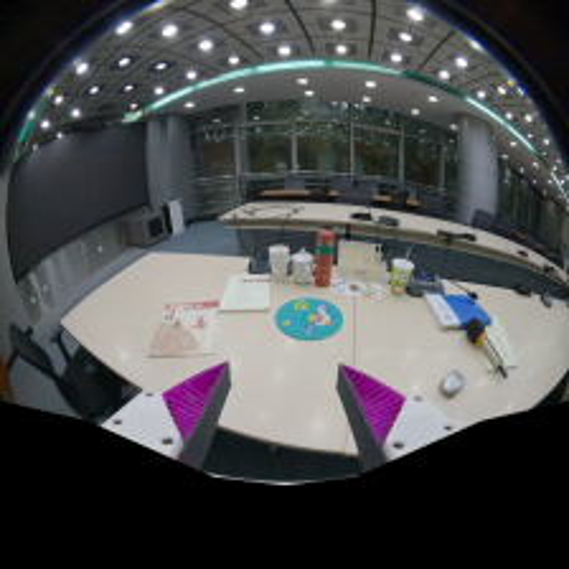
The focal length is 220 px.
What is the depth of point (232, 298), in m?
0.818
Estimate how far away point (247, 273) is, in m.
1.017
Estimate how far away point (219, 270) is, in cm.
105.0
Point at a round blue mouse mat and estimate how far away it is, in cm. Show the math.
Position in the image: (308, 318)
Edges: (275, 318), (341, 318)
Size in the image = 341 - 275 = 66 px
Physical size: about 21.8 cm
Distance from the camera = focal length * physical size / size in the image = 220 * 21.8 / 66 = 72.7 cm
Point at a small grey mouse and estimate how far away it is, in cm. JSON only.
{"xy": [453, 384], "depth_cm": 39.3}
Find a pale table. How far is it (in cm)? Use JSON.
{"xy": [280, 369], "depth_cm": 54.0}
